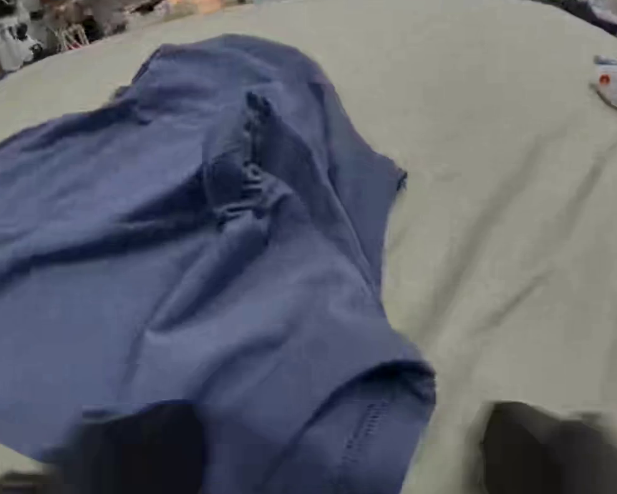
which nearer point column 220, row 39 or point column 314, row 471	point column 314, row 471
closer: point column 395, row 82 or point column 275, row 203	point column 275, row 203
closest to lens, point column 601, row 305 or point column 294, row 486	point column 294, row 486
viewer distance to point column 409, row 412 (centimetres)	9
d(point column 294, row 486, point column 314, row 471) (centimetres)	1
